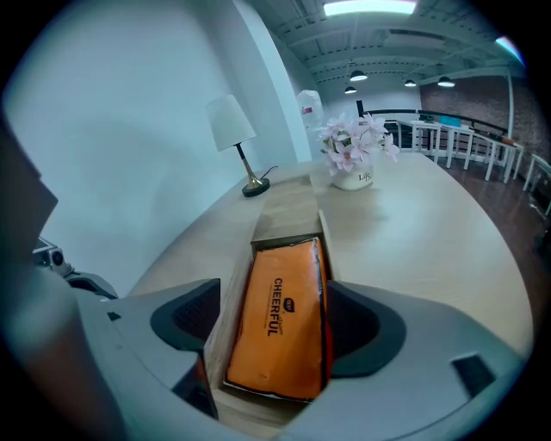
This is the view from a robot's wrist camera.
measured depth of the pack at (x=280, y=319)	0.091m
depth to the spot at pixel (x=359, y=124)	0.216m
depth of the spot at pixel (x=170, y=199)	0.462m
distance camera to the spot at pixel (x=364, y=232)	0.217m
